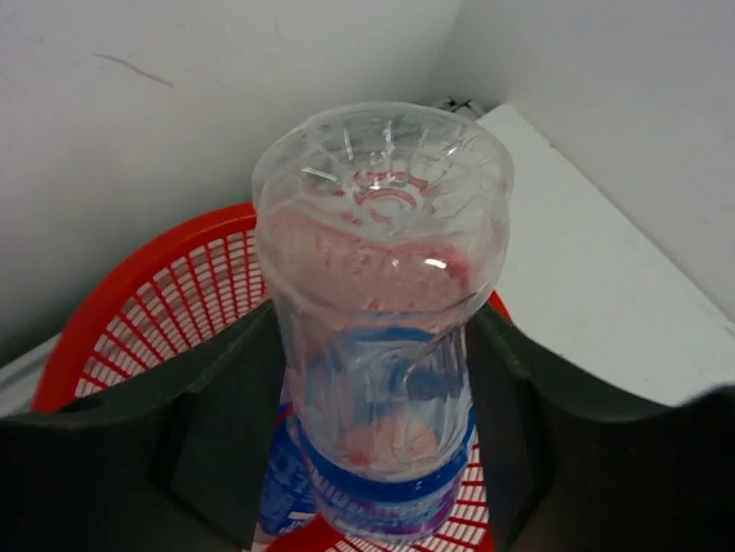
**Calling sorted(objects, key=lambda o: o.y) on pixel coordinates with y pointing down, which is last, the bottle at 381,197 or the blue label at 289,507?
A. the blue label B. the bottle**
A.

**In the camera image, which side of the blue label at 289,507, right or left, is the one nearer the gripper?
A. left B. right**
B.

